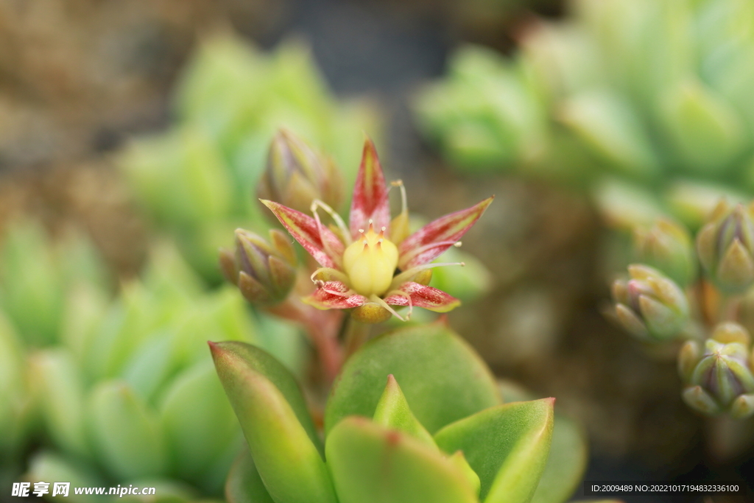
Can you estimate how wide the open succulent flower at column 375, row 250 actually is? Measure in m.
~0.013 m
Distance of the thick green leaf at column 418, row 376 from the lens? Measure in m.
~0.064 m
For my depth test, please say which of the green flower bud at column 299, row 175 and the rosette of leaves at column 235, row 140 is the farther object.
The rosette of leaves
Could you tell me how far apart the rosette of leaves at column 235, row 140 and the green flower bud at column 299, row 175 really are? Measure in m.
~0.026 m
